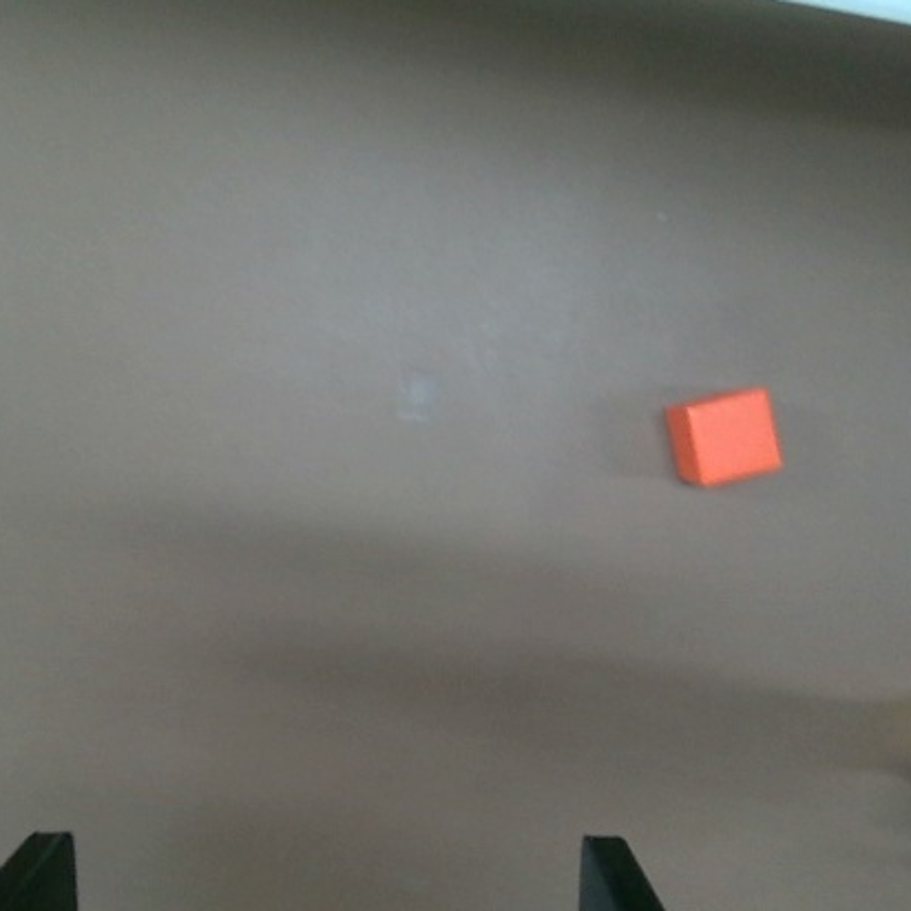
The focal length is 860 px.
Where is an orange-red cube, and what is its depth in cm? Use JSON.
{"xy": [724, 434], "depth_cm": 51.5}
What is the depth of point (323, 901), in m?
0.629
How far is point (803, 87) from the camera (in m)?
0.534
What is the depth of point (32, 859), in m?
0.139
